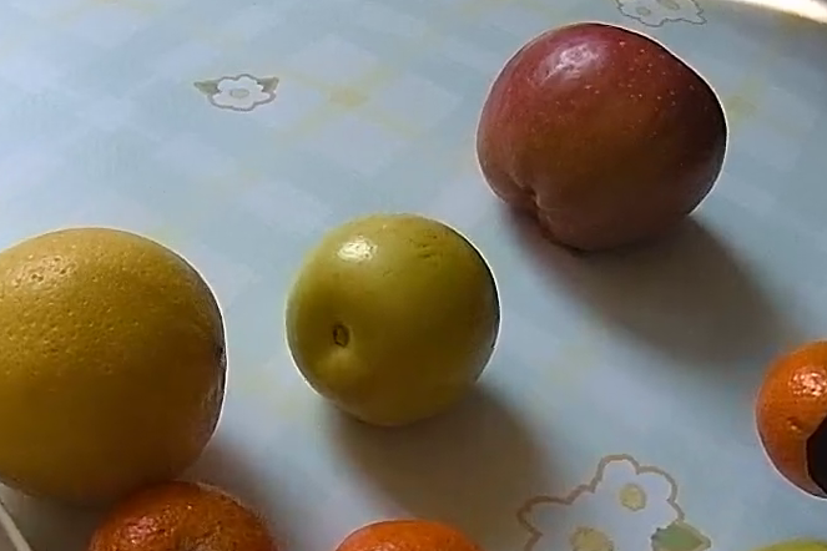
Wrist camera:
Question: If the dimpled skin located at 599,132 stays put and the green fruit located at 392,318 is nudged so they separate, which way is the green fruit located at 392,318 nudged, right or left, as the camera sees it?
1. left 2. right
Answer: 1

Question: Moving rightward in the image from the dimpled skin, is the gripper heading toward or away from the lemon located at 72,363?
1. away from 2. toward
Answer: 1

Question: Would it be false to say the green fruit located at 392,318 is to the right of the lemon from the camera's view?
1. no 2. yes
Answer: 1

